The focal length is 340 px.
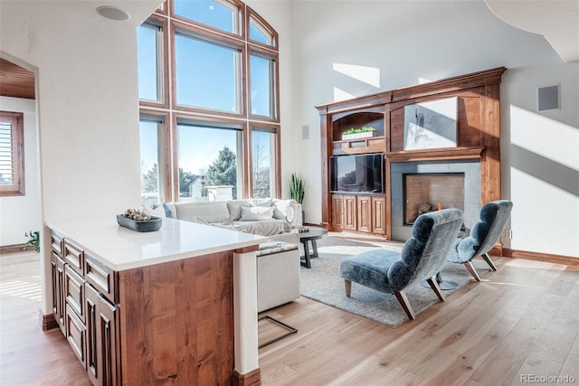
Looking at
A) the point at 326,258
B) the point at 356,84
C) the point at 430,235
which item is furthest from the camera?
the point at 356,84

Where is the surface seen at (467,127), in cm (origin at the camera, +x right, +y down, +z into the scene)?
(270, -100, 519)

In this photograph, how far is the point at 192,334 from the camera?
1.71 m

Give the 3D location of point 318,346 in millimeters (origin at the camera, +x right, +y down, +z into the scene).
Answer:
(208, 1089, 2416)

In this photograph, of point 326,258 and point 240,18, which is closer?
point 326,258

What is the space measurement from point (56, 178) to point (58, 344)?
1.25 meters

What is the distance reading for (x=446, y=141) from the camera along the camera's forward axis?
538 centimetres

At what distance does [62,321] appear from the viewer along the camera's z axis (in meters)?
2.47

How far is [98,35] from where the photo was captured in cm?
288

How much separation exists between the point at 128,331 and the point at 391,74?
5961 millimetres

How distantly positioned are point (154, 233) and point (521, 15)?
341 centimetres

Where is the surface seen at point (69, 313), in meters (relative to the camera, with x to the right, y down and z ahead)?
(-1.47, 0.80, 2.27)

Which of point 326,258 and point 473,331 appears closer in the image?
point 473,331

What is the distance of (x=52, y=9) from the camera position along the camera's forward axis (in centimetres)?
263

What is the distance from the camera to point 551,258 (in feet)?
14.9

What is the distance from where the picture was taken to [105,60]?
2912mm

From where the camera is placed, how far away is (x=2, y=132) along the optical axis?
18.1ft

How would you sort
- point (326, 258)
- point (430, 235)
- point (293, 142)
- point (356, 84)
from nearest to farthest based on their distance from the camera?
point (430, 235), point (326, 258), point (356, 84), point (293, 142)

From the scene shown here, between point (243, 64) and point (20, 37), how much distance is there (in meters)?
4.94

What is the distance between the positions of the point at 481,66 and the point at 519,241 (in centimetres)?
261

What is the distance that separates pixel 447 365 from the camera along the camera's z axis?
7.00ft

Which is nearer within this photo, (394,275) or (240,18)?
(394,275)

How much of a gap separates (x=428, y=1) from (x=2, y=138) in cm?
732
